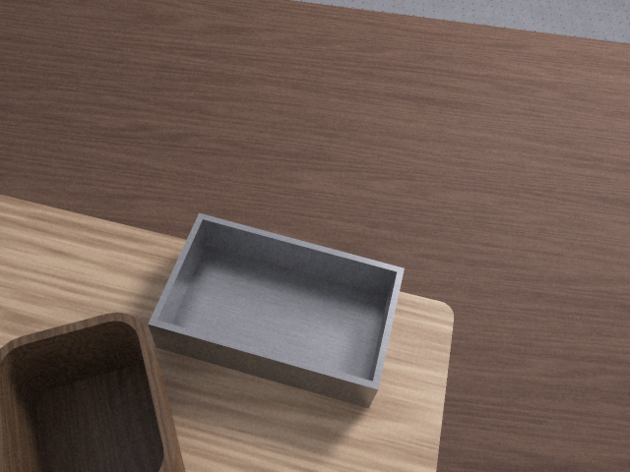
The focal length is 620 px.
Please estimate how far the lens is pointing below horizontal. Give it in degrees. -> about 57°
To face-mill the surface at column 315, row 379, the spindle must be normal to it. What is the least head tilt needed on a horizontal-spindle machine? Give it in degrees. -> about 0°
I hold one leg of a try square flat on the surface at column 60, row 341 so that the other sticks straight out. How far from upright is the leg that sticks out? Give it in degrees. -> about 90°
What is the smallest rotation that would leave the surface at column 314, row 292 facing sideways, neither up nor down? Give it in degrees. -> about 90°
